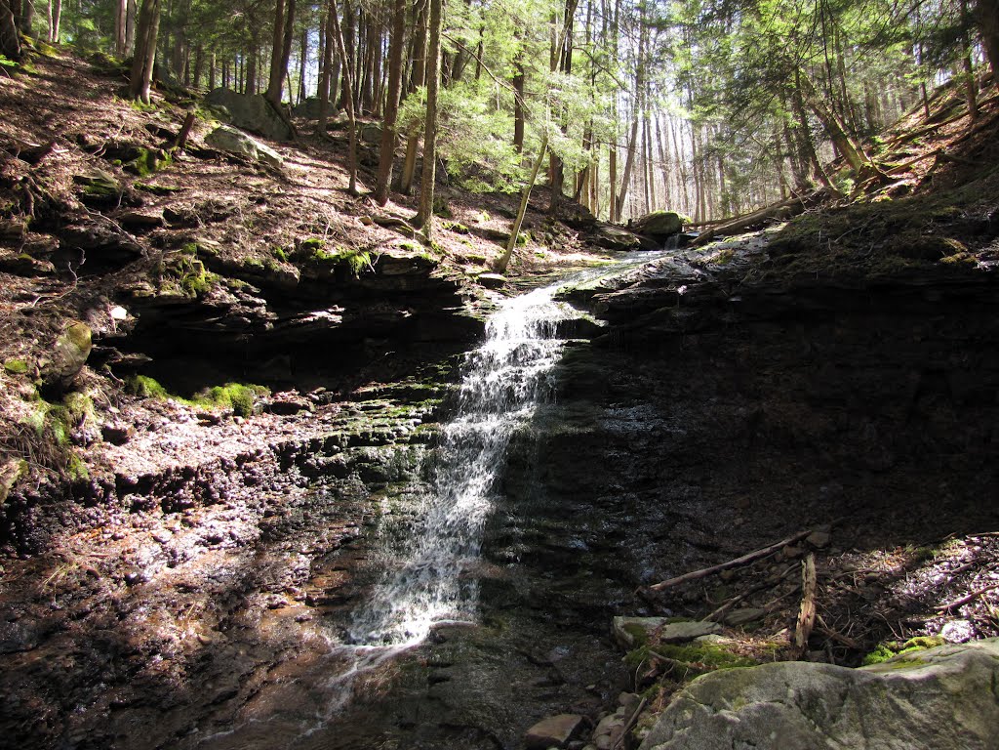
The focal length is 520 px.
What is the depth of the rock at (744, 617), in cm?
497.7
